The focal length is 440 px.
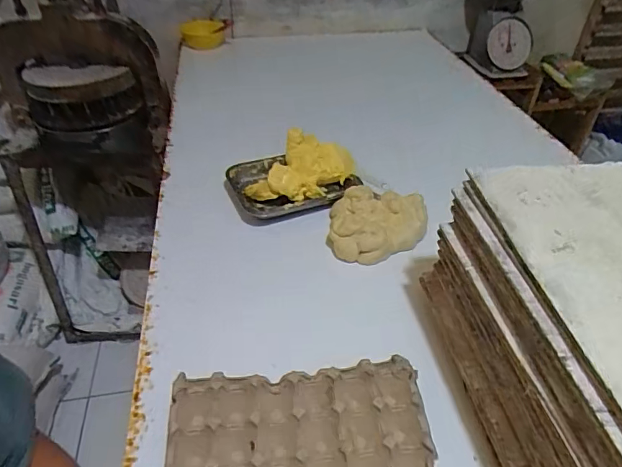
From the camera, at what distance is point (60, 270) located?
64.98 inches

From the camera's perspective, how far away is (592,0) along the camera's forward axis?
1.89 m

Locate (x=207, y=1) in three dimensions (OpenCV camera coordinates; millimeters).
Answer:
(-411, -922, 1768)

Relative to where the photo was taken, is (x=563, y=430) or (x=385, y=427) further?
(x=385, y=427)

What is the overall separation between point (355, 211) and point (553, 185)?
357mm

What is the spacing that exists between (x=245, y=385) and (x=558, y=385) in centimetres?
36.3

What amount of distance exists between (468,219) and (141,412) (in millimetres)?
495

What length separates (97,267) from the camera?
1.82 metres

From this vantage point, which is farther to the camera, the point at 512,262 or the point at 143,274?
the point at 143,274

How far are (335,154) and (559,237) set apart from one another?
0.58 metres

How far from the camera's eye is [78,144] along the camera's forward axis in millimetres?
1322

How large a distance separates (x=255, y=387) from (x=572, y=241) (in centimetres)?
42.0

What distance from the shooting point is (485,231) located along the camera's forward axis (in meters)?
0.53

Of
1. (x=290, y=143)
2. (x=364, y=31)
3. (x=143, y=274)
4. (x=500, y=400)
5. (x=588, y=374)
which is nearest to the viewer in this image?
(x=588, y=374)

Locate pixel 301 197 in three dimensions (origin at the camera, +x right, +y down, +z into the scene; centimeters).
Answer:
(-1.9, -7.2, 89.5)

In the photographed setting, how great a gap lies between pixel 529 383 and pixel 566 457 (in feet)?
0.23

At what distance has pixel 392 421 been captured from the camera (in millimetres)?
566

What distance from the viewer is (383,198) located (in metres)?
0.89

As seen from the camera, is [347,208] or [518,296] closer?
[518,296]

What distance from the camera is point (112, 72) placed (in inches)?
52.11

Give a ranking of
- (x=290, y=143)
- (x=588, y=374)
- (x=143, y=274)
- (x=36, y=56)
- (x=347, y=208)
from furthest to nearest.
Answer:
(x=143, y=274) → (x=36, y=56) → (x=290, y=143) → (x=347, y=208) → (x=588, y=374)

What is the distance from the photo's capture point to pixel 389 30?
6.744ft

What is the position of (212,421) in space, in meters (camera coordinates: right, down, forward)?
(-0.117, 0.223, 0.529)
